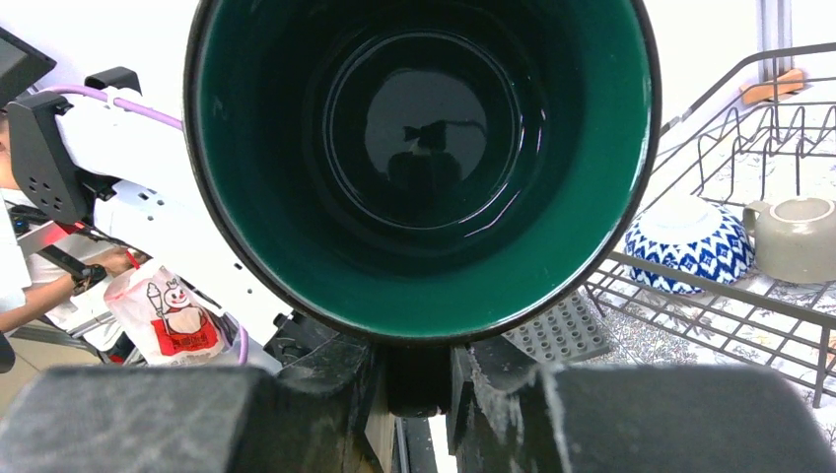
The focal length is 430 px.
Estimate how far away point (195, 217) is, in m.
0.392
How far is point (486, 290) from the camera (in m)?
0.098
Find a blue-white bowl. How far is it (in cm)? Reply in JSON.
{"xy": [690, 247], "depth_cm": 37.9}
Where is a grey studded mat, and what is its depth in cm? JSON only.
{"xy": [563, 330], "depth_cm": 44.1}
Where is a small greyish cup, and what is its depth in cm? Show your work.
Pixel: (799, 237)
Opposite edges: (789, 199), (789, 282)
Apparent size = 282 − 199 = 83 px
Physical size ≈ 7.0 cm
Depth = focal length × physical size / apparent size = 430 × 7.0 / 83 = 36.3 cm
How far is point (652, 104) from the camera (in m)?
0.078
